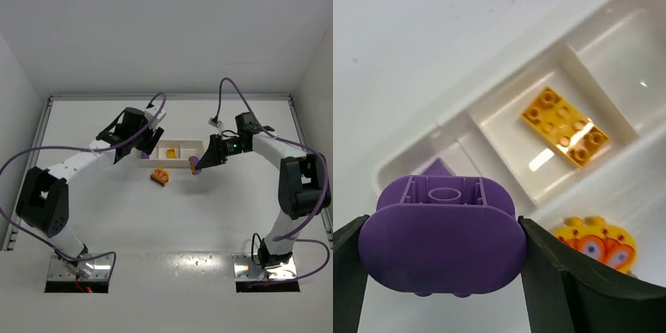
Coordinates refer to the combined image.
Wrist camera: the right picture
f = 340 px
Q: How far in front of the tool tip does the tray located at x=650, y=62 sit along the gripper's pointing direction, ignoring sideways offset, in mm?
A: 160
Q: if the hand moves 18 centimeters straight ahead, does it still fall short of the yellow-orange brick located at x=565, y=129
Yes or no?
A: no
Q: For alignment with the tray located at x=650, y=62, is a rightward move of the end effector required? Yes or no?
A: yes
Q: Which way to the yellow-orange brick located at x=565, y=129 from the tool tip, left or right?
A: right
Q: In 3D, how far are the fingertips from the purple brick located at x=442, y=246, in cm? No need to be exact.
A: 3
